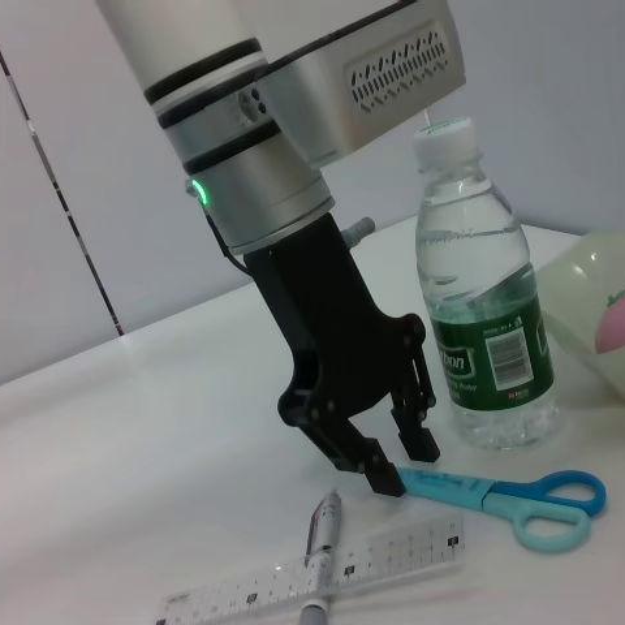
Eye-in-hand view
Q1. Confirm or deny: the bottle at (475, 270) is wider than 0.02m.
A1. yes

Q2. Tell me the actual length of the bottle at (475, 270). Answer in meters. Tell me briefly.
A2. around 0.177m

